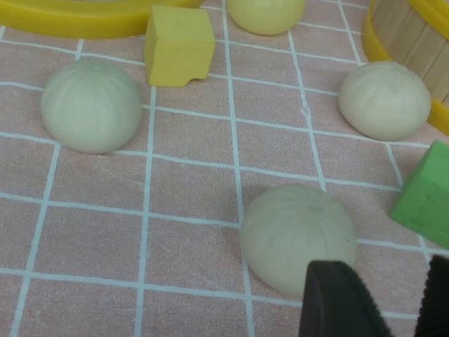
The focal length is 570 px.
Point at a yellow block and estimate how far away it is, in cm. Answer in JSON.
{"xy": [179, 47], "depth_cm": 33.2}
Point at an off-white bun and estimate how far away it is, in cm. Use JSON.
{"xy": [297, 238], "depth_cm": 25.2}
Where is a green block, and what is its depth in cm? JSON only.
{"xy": [447, 194], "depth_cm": 28.7}
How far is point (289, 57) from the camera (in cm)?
40.1
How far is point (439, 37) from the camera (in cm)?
35.3
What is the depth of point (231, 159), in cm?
32.0
